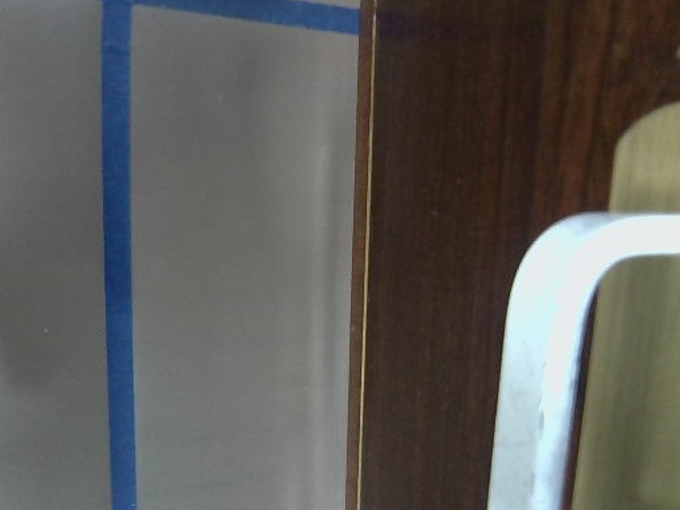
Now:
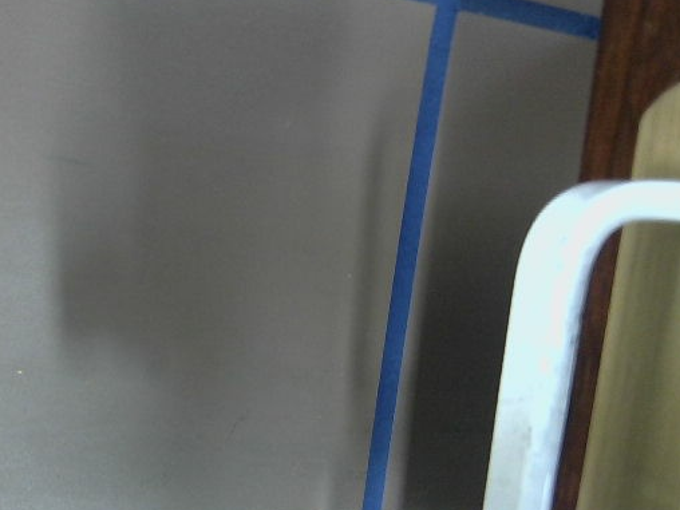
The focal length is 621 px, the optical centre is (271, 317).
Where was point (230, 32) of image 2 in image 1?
out of view
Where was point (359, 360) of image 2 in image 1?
[80, 424]
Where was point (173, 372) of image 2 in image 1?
out of view
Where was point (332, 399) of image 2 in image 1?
[53, 473]
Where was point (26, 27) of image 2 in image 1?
out of view
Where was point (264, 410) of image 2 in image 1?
out of view
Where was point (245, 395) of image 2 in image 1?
out of view
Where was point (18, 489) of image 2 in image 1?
out of view
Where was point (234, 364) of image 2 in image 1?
out of view
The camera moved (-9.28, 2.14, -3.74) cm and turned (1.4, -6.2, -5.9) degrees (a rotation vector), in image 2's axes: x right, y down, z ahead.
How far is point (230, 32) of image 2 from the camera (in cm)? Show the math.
Match in image 1: out of view, so can't triangulate
Depth ≈ 24.4 cm
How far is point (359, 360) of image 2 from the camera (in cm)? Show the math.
Match in image 1: (80, 424)
Lens distortion: small
With the camera's turn undone = (80, 424) rotated by (-1.4, 6.2, 5.9) degrees = (140, 420)
Disparity in x = 140 − 359 = -219 px
Pixels from centre = 140 − 271 = -131 px
Depth = (focal length × move right − pixels from centre × move ahead) ÷ disparity = (621 × (-9.28) − (-131) × (-3.74)) ÷ (-219) = (-5762.88 − 489.94) ÷ (-219) = -6252.82 ÷ (-219) = 28.6 cm
